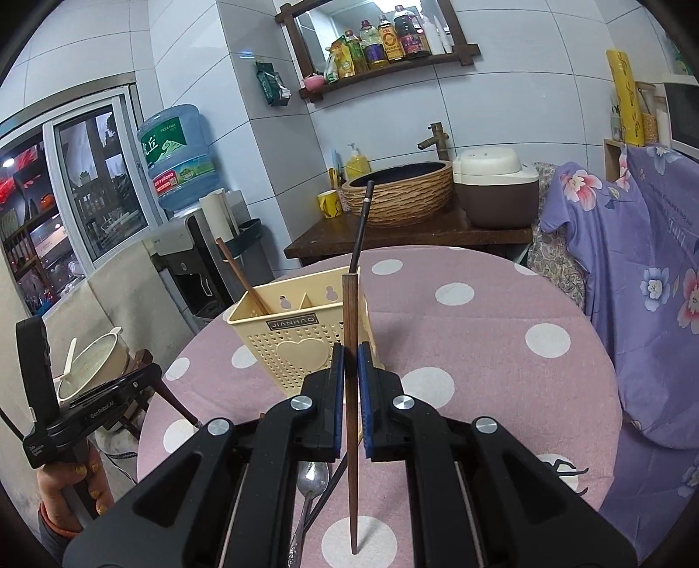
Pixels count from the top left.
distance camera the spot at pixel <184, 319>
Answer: 104.3 centimetres.
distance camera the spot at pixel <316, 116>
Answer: 106.1 centimetres.
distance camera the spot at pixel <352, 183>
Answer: 92.7 centimetres.
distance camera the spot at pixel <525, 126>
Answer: 74.8 centimetres.
